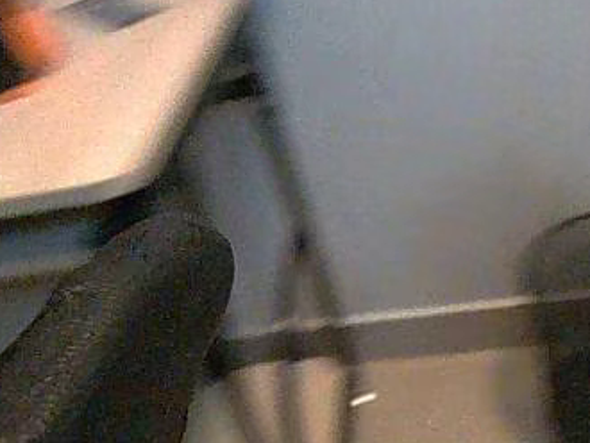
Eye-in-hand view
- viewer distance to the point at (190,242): 9.3 cm
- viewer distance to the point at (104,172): 45.4 cm
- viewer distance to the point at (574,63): 82.3 cm
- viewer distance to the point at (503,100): 86.6 cm
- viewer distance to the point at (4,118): 55.8 cm
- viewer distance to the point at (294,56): 87.8 cm
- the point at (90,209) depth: 46.5 cm
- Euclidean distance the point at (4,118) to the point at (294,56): 40.1 cm
